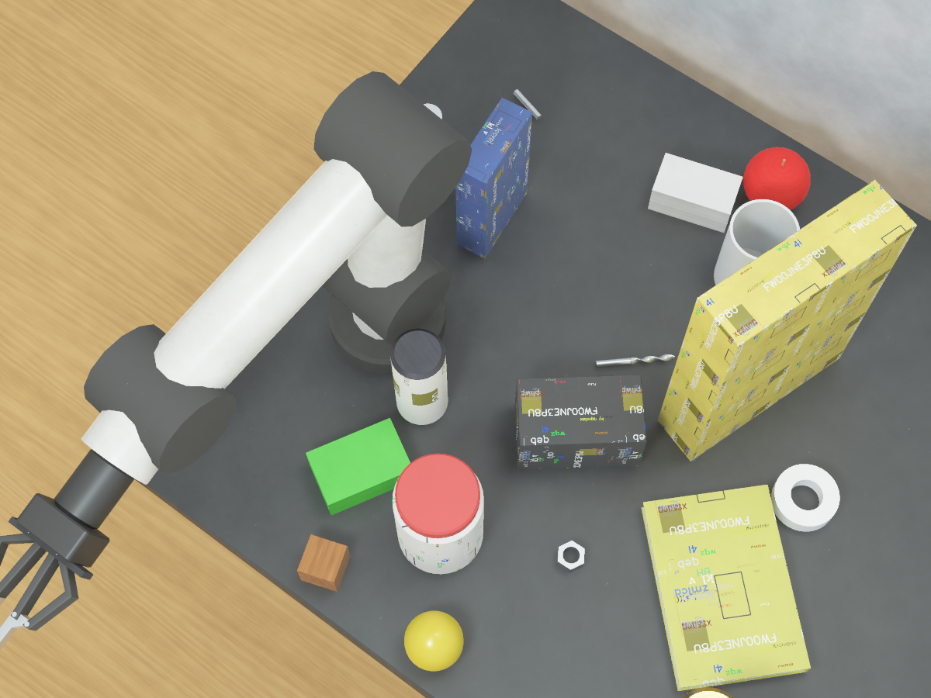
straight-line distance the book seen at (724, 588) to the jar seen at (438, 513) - 0.3 m
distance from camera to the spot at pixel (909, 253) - 1.6 m
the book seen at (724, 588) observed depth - 1.4 m
